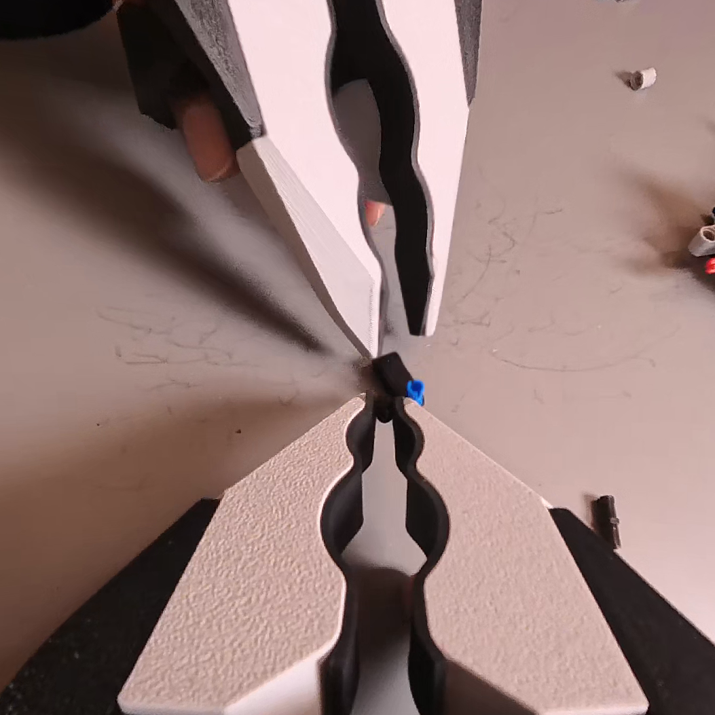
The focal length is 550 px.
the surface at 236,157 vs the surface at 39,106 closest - The surface at 236,157.
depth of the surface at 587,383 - 18 centimeters.
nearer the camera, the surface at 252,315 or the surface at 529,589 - The surface at 529,589.
